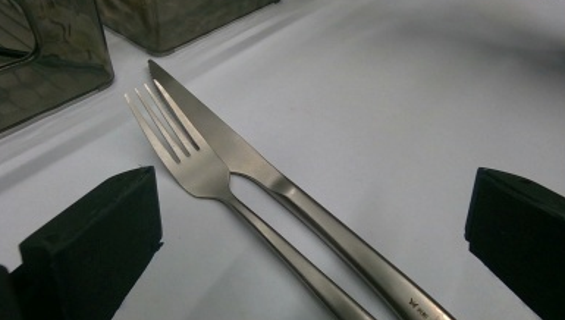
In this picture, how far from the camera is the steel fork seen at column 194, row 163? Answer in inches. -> It's 6.3 inches away.
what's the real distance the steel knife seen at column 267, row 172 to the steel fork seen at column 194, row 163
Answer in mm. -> It comes to 37 millimeters.
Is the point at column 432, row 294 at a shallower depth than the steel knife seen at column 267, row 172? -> Yep.
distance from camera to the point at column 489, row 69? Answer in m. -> 0.274 meters.
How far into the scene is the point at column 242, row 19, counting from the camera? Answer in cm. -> The point at column 242, row 19 sits about 26.3 centimeters away.
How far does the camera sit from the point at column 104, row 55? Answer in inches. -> The camera is 7.0 inches from the point at column 104, row 55.
